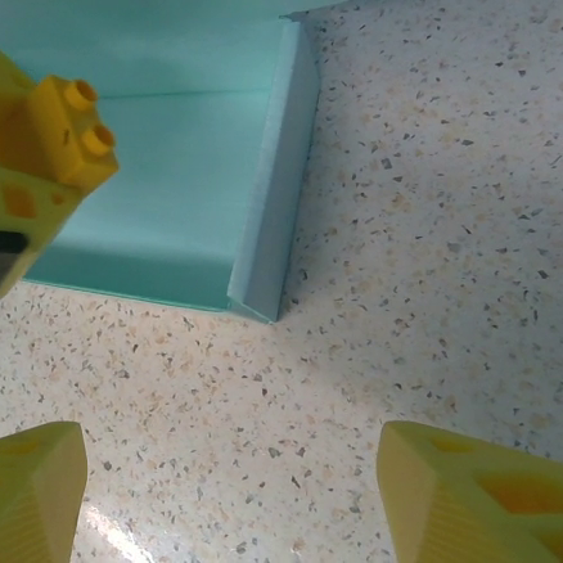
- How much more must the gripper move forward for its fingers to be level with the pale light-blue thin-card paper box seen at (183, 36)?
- 143 mm
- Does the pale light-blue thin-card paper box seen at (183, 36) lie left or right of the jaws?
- Left
